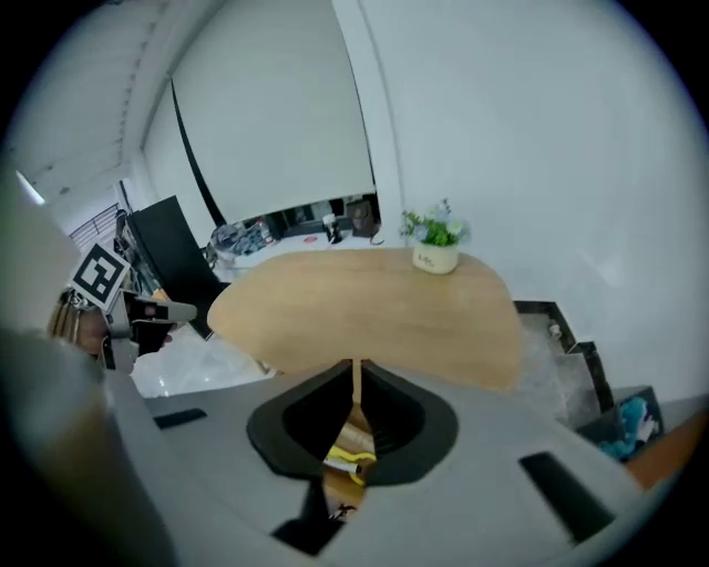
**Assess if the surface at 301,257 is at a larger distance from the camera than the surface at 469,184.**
Yes.

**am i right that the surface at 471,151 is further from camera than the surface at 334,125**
No.

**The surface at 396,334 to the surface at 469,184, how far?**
Roughly 23.2 inches.

